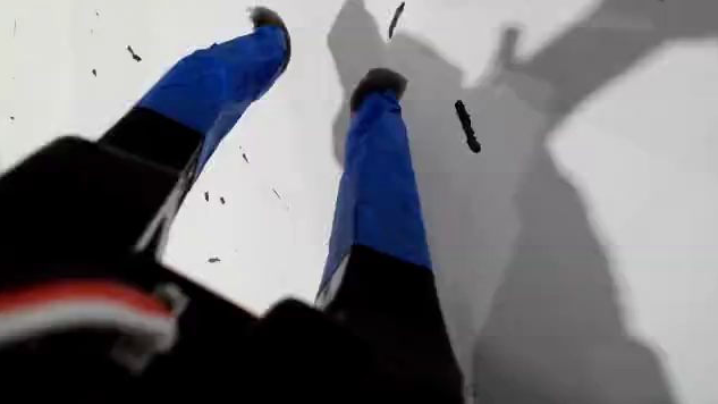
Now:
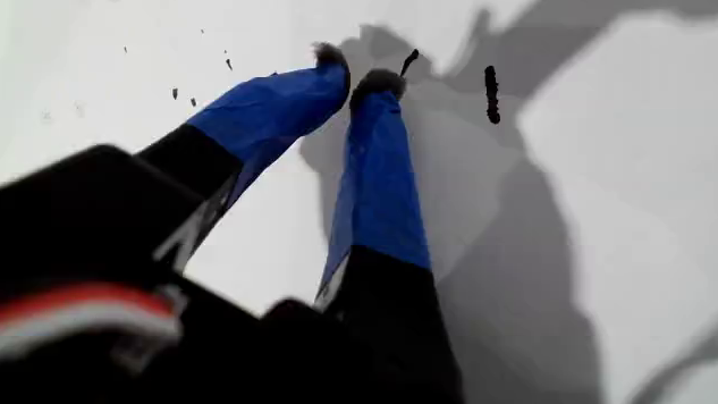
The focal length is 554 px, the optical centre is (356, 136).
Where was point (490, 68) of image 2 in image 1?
[459, 102]
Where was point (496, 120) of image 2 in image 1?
[476, 149]
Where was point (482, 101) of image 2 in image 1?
[459, 132]
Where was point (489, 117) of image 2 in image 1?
[469, 146]
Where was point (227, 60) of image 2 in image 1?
[243, 155]
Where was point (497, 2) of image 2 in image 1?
[449, 44]
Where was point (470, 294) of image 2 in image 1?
[500, 335]
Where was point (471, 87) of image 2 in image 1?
[447, 125]
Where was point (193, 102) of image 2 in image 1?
[222, 201]
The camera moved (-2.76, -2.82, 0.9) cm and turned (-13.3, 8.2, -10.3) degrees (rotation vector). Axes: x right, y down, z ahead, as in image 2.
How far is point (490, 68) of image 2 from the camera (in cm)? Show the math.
In image 1: (459, 102)
Lens distortion: small
Without the rotation = (459, 102) rotated by (13.3, -8.2, 10.3) degrees = (397, -17)
Shift in x = 397 − 490 = -93 px
Pixels from centre = 397 − 356 = 41 px
Depth = (focal length × move right − pixels from centre × move ahead) / shift = (554 × (-2.76) − 41 × 0.9) / (-93) = (-1529.04 − 36.9) / (-93) = -1565.94 / (-93) = 16.8 cm
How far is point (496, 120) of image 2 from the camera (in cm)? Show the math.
In image 1: (476, 149)
Lens distortion: small
Without the rotation = (476, 149) rotated by (13.3, -8.2, 10.3) degrees = (404, 35)
Shift in x = 404 − 496 = -92 px
Pixels from centre = 404 − 356 = 48 px
Depth = (focal length × move right − pixels from centre × move ahead) / shift = (554 × (-2.76) − 48 × 0.9) / (-92) = (-1529.04 − 43.2) / (-92) = -1572.24 / (-92) = 17.1 cm
